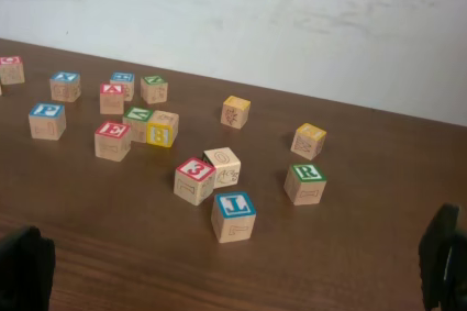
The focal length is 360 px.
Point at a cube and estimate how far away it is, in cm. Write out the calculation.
Pixel: (234, 213)
Opposite edges: (233, 192), (233, 241)
Span in the image = 241 - 192 = 49 px
Actual span ≈ 4.2 cm
Depth = focal length * actual span / span in the image = 360 * 4.2 / 49 = 30.9 cm
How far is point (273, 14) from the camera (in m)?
0.56
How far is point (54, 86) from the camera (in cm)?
47.6
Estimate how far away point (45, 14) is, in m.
0.63
